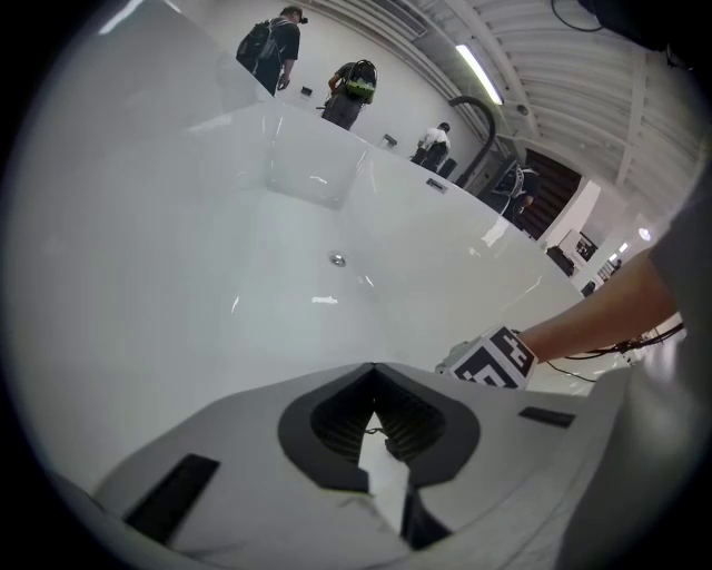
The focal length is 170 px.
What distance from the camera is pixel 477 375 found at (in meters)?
0.147

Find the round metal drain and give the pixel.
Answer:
(336, 259)
